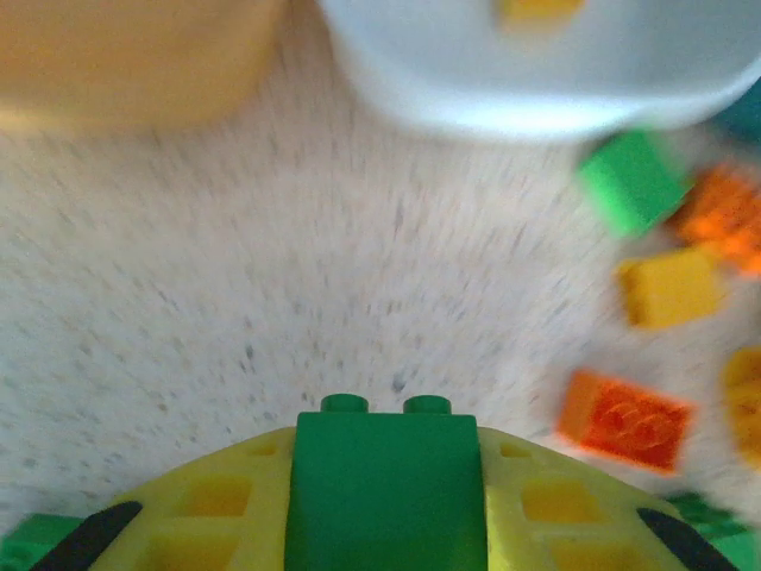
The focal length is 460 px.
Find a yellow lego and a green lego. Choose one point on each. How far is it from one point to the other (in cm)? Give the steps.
Yellow lego: pixel (672, 288), depth: about 20.2 cm
Green lego: pixel (387, 487), depth: about 6.9 cm
Gap across the image: about 13.1 cm
Depth gap = 20.2 - 6.9 = 13.3 cm
Distance = sqrt(gap across the image^2 + depth gap^2) = sqrt(13.1^2 + 13.3^2) = 18.7 cm
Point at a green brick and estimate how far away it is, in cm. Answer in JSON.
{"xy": [41, 532], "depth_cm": 17.3}
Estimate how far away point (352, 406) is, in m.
0.08
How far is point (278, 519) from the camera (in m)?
0.06
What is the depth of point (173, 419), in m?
0.19
